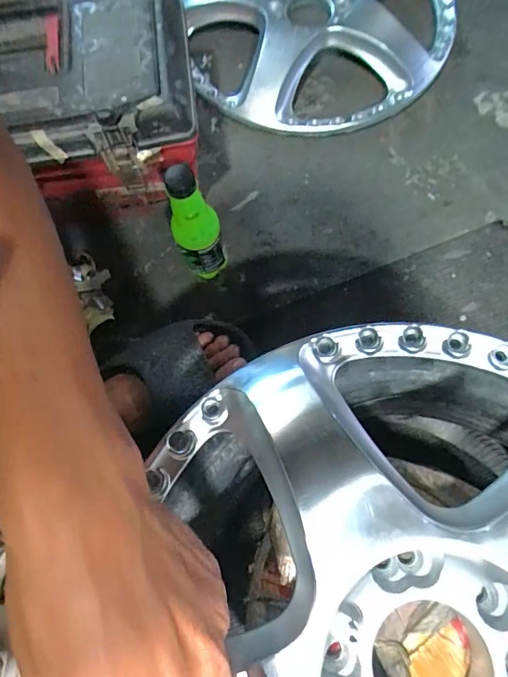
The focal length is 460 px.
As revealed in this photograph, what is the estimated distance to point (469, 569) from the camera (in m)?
0.303

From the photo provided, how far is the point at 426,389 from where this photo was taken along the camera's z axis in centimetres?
42.2

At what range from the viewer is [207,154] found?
2.197 ft

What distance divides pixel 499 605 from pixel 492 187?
53.2 centimetres

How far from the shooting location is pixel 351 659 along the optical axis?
324 millimetres

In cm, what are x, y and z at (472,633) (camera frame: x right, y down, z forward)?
(15.0, 20.3, 33.3)

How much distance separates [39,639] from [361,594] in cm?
20.9

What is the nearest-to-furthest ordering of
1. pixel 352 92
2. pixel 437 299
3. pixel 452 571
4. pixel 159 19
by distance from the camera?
pixel 452 571
pixel 159 19
pixel 437 299
pixel 352 92

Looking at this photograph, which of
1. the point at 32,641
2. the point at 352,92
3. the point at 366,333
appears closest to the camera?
the point at 32,641

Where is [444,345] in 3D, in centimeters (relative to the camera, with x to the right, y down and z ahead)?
(14.5, 0.5, 35.5)

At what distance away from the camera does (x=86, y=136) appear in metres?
0.471

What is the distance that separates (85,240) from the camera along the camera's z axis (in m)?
0.629

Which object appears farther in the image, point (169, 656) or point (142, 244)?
point (142, 244)

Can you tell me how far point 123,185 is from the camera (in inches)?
22.54

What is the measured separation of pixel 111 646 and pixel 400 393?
0.321 meters

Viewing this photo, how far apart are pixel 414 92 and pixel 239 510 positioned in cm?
61.1

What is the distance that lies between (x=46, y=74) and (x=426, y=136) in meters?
0.510

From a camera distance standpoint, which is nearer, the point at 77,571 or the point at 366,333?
the point at 77,571

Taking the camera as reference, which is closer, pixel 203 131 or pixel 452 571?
pixel 452 571

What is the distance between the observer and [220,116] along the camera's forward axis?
0.682 metres

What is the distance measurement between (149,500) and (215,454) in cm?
22.4

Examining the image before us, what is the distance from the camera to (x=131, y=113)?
0.465 meters

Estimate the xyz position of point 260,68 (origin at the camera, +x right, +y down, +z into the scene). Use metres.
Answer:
(0.009, -0.400, 0.656)
